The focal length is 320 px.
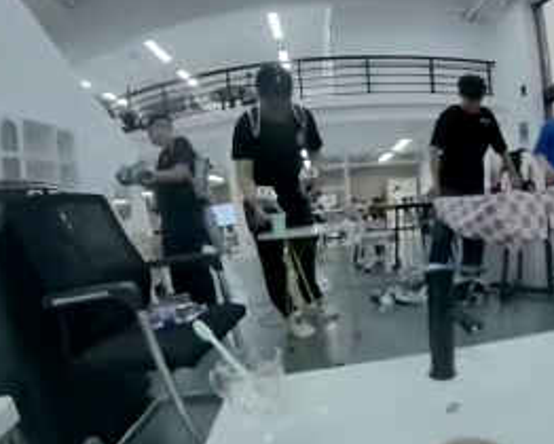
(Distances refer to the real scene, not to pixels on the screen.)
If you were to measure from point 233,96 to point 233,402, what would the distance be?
6.31 metres

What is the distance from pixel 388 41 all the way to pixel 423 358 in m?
6.39

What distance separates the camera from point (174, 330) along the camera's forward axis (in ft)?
3.37

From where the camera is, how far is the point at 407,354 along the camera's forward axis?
1.40 metres

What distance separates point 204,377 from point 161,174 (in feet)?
5.30

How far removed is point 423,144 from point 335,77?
6.564 ft

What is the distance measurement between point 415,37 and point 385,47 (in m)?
0.58

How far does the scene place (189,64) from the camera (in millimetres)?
6730

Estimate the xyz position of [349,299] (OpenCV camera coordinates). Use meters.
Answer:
(0.579, 0.615, 2.510)

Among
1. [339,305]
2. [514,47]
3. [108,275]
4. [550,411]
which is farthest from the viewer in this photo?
[514,47]

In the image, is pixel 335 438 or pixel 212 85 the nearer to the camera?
pixel 335 438

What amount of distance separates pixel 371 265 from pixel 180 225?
2022mm

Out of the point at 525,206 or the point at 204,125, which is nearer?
the point at 525,206

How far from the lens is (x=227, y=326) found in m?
1.05

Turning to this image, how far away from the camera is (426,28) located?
17.545 ft

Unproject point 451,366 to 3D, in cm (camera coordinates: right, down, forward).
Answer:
(25.6, 21.0, 39.2)

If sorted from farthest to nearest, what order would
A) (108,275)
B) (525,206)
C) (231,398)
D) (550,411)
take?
(525,206) > (108,275) > (231,398) > (550,411)

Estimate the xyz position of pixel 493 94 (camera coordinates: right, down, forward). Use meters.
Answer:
(3.850, -2.722, 5.298)

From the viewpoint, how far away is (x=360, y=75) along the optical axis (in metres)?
5.68

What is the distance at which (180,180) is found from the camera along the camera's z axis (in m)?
2.62

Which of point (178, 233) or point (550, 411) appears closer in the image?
point (550, 411)

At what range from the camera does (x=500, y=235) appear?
1.79 m

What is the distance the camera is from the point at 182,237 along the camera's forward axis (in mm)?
2724
